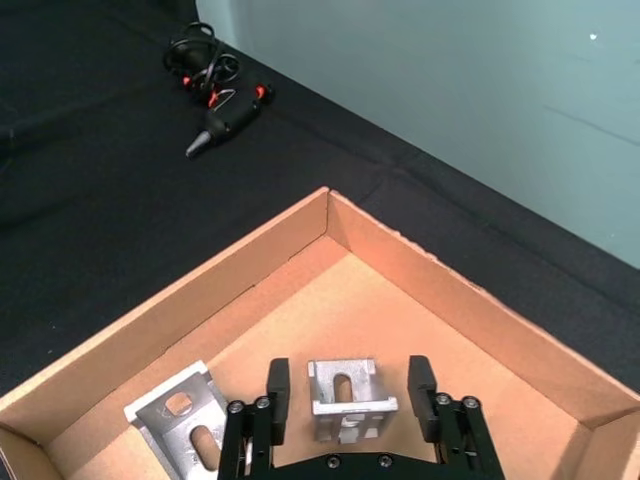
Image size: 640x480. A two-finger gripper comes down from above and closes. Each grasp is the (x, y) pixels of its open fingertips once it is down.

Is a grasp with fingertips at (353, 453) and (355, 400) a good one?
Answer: Yes

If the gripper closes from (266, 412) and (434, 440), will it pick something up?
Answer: Yes

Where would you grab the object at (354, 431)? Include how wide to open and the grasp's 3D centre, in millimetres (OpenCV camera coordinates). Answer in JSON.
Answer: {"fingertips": [[347, 394], [351, 460]], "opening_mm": 28, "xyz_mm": [14, 84, 177]}

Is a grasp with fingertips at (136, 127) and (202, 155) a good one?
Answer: No

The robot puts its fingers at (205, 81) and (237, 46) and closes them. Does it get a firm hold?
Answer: No

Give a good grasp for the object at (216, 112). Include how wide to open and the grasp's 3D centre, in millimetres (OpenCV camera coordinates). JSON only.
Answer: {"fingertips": [[198, 123], [240, 137]], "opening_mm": 45, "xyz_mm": [-88, -97, 347]}

